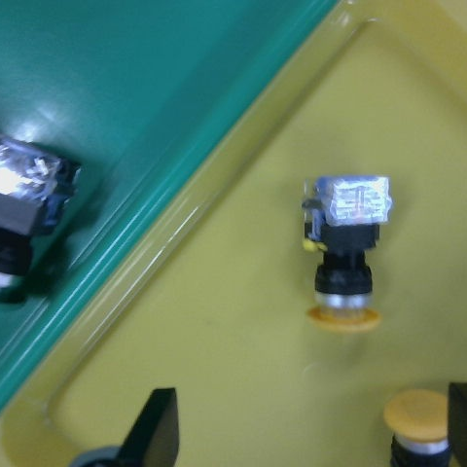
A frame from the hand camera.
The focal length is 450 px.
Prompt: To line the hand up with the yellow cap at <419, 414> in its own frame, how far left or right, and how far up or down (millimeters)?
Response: right 61 / down 42

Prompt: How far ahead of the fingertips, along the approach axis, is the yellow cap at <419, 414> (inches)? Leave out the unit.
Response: 2.6

